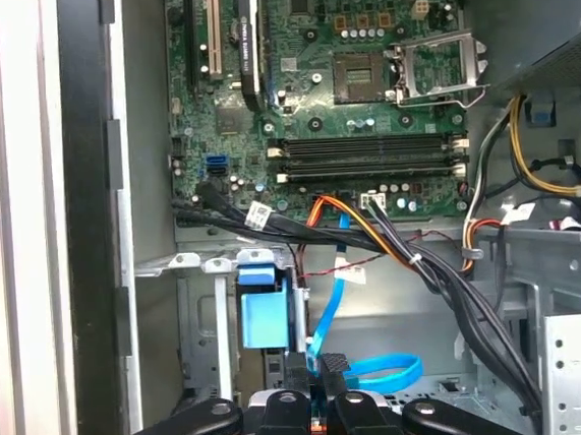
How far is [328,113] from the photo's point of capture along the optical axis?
0.335 metres

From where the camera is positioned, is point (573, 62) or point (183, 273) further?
point (183, 273)

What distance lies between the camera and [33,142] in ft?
1.160

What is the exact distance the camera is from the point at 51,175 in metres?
0.353

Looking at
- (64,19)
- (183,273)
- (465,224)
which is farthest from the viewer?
(183,273)

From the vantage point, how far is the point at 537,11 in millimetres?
245

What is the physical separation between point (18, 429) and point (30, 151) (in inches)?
9.71

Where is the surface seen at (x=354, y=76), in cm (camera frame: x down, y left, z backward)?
(-11.7, -5.3, -33.5)

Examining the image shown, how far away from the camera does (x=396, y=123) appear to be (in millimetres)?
335

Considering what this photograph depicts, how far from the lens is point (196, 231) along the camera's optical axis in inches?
13.50

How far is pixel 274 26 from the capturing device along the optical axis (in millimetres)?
336

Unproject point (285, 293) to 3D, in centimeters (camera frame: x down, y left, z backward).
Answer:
(3.7, 0.2, -19.6)

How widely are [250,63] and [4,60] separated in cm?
24.9

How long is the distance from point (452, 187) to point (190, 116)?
22.5cm

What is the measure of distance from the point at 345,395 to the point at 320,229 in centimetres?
16.1

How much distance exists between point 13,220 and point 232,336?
0.270m

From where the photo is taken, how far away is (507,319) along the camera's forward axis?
0.341 m

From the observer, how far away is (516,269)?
0.892 feet

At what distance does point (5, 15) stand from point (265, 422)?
424 millimetres

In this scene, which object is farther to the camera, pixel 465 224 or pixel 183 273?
pixel 183 273

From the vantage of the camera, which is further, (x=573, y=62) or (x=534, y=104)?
(x=534, y=104)

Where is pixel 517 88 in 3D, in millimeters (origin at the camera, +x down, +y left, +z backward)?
(-97, -172, -304)

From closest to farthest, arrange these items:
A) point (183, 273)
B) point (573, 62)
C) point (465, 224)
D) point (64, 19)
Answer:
point (64, 19) → point (573, 62) → point (465, 224) → point (183, 273)
